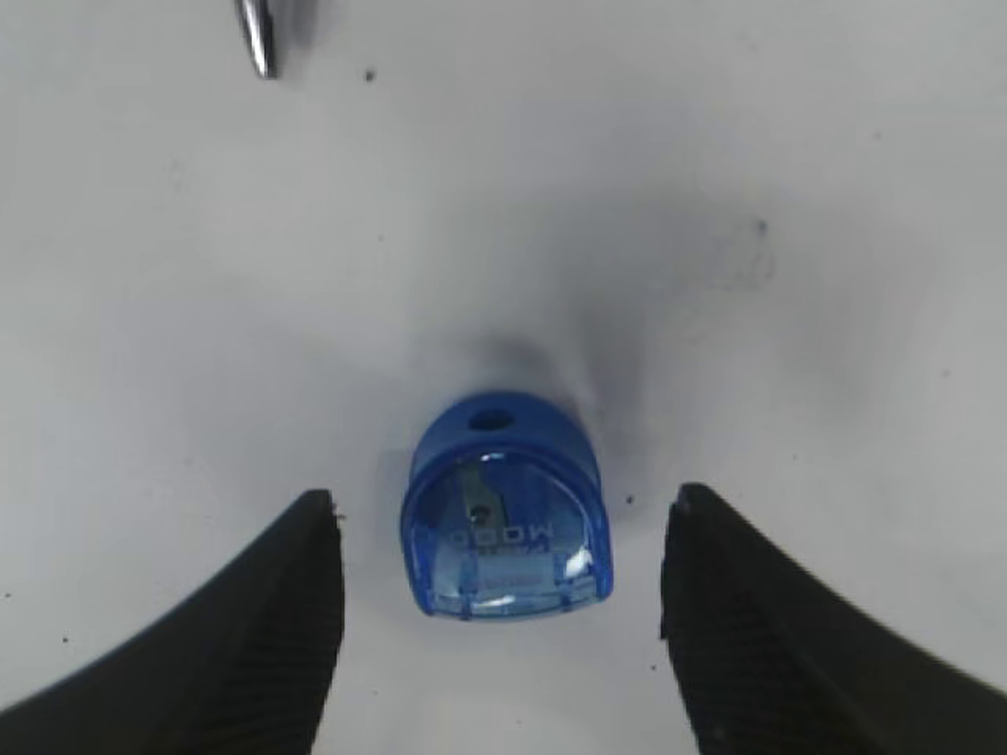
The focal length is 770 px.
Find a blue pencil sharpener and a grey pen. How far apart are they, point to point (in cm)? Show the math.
Blue pencil sharpener: pixel (505, 522), depth: about 13.1 cm
Grey pen: pixel (260, 47), depth: about 11.2 cm
Gap across the image: about 8.1 cm
Depth gap = 13.1 - 11.2 = 1.9 cm
Distance = sqrt(gap across the image^2 + depth gap^2) = sqrt(8.1^2 + 1.9^2) = 8.3 cm
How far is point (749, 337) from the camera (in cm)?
13.6
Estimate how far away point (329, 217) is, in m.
0.129
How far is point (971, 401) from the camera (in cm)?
14.1
